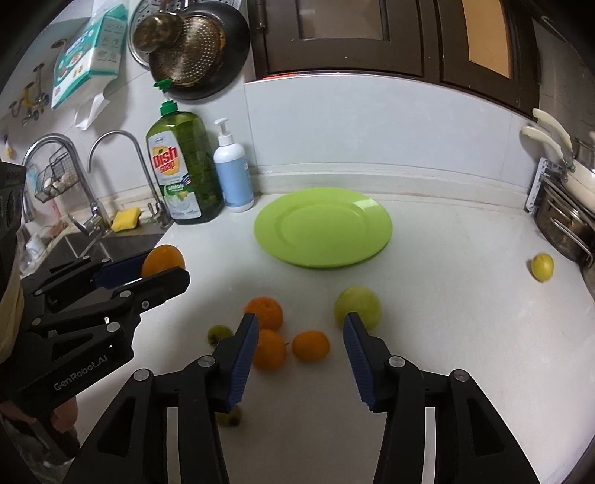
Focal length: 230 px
1. By what amount is the surface at (x=304, y=202) deeper than the surface at (x=279, y=420)?
Approx. 0.257 metres.
2. What is the range offset of the surface at (x=362, y=170) behind the surface at (x=196, y=315)?
Approx. 0.181 metres.
3. Guess how far the surface at (x=228, y=318) is from the lens.
Approx. 0.261 metres.
4. Let me check the distance from the surface at (x=379, y=120) to the surface at (x=137, y=293).
Approx. 0.460 metres.
